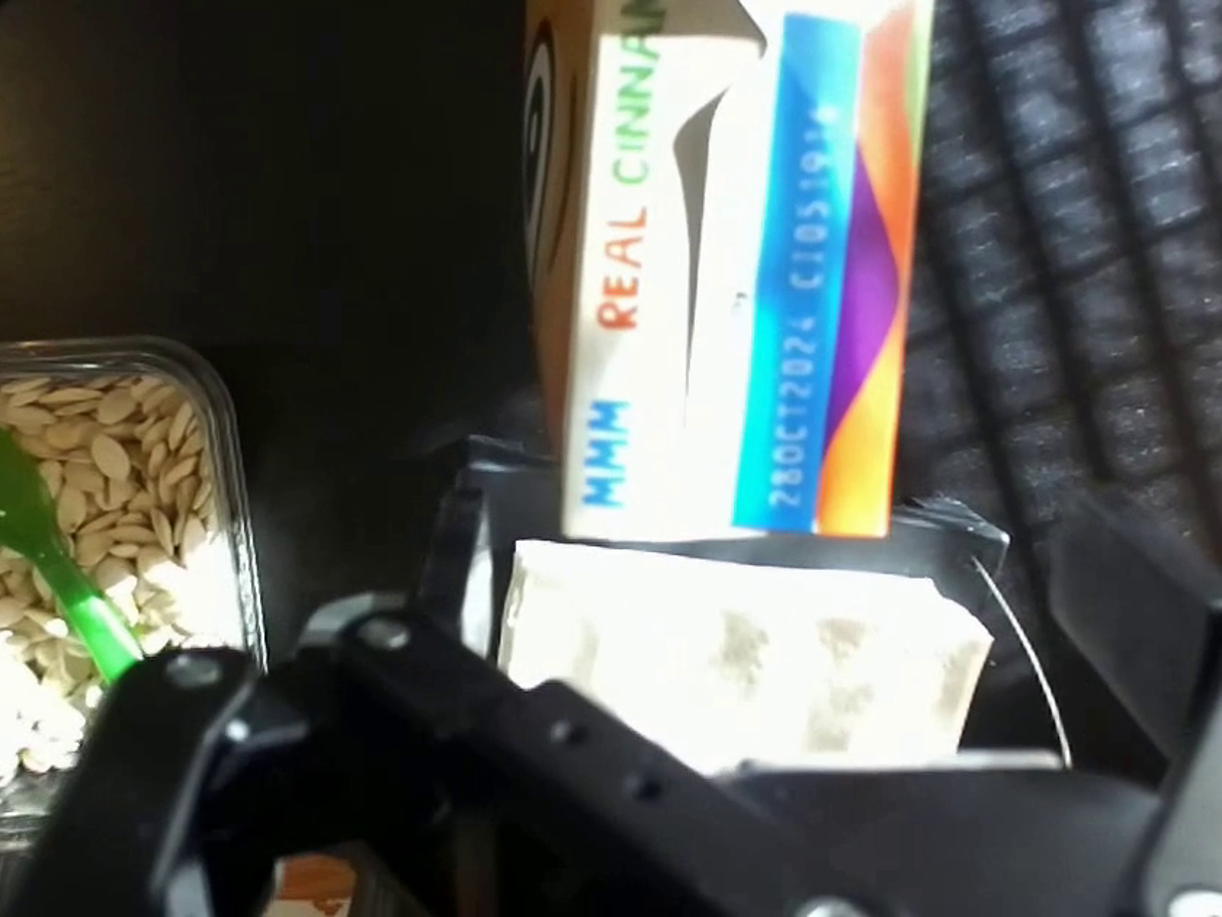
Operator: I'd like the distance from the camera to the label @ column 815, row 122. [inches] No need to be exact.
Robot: Its depth is about 6 in.
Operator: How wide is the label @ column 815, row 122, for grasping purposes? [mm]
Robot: roughly 12 mm
